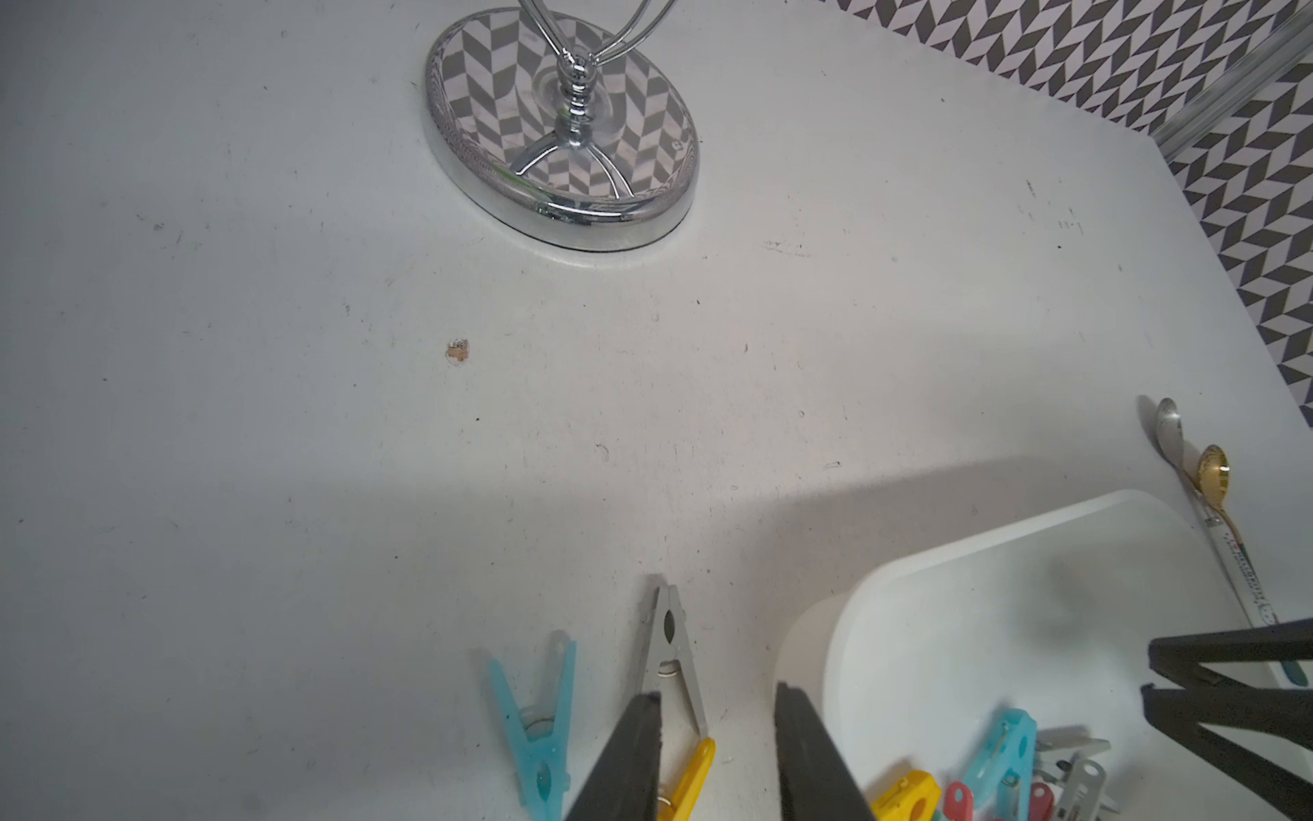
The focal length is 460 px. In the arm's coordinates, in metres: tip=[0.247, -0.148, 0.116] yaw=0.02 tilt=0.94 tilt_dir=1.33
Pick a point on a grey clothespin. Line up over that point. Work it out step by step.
Grey clothespin: pixel (667, 659)
Where the gripper would land: (598, 673)
Gap right in the image: about 0.028 m
Gap up in the image: about 0.004 m
Image right, in the arm's axes = (cos(yaw), sin(yaw)) = (cos(0.02), sin(0.02)) = (1.000, 0.020)
Image up, in the arm's axes = (-sin(yaw), cos(yaw)) = (-0.020, 1.000)
Move = gap right * image right + gap up * image up = 0.028 * (1.000, 0.020) + 0.004 * (-0.020, 1.000) = (0.028, 0.005) m
Goal = tip + move = (0.247, -0.148) + (0.028, 0.005) = (0.275, -0.143) m
Length of the move = sqrt(0.028^2 + 0.005^2) = 0.028 m
Lined up to begin with (within 0.02 m)? 0.028 >= 0.02, so no
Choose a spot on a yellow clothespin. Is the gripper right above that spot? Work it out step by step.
Yellow clothespin: pixel (690, 791)
Where the gripper would land: (598, 673)
Gap right in the image: about 0.036 m
Gap up in the image: about -0.038 m
Image right, in the arm's axes = (cos(yaw), sin(yaw)) = (cos(0.02), sin(0.02)) = (1.000, 0.020)
Image up, in the arm's axes = (-sin(yaw), cos(yaw)) = (-0.020, 1.000)
Move = gap right * image right + gap up * image up = 0.036 * (1.000, 0.020) + (-0.038) * (-0.020, 1.000) = (0.037, -0.037) m
Goal = tip + move = (0.247, -0.148) + (0.037, -0.037) = (0.284, -0.185) m
Length of the move = sqrt(0.037^2 + (-0.037)^2) = 0.052 m
Lined up (within 0.02 m)? 0.052 >= 0.02, so no
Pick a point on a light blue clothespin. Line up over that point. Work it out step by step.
Light blue clothespin: pixel (1000, 767)
Where the gripper would land: (598, 673)
Gap right in the image: about 0.193 m
Gap up in the image: about -0.040 m
Image right, in the arm's axes = (cos(yaw), sin(yaw)) = (cos(0.02), sin(0.02)) = (1.000, 0.020)
Image up, in the arm's axes = (-sin(yaw), cos(yaw)) = (-0.020, 1.000)
Move = gap right * image right + gap up * image up = 0.193 * (1.000, 0.020) + (-0.040) * (-0.020, 1.000) = (0.194, -0.036) m
Goal = tip + move = (0.247, -0.148) + (0.194, -0.036) = (0.441, -0.184) m
Length of the move = sqrt(0.194^2 + (-0.036)^2) = 0.197 m
Lined up to begin with (within 0.02 m)? 0.197 >= 0.02, so no
